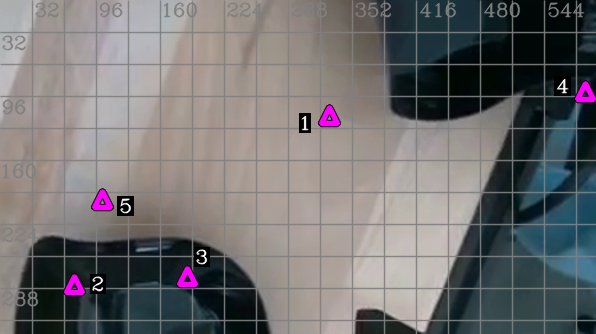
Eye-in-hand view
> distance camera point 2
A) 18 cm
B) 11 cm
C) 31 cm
A
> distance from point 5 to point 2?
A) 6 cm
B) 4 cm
B
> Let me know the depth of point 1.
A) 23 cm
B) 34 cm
A
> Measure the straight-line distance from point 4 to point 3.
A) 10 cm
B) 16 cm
B
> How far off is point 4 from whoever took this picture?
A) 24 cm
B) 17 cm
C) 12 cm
A
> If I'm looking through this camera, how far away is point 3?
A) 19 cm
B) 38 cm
A
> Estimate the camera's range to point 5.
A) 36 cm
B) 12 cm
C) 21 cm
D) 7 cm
C
